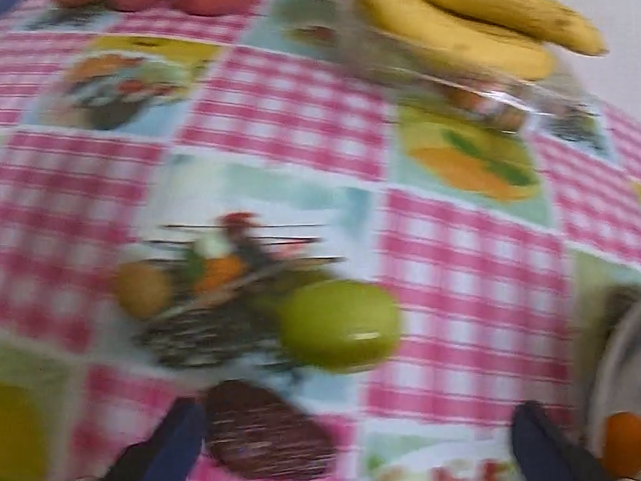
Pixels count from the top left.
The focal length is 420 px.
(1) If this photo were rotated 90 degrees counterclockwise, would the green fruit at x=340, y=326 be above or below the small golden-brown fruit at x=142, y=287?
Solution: Above
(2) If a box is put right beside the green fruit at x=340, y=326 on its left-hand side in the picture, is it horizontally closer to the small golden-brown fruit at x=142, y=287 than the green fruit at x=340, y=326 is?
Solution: Yes
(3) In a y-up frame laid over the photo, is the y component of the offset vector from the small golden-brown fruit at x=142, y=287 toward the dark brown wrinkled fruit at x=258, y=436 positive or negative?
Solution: Negative
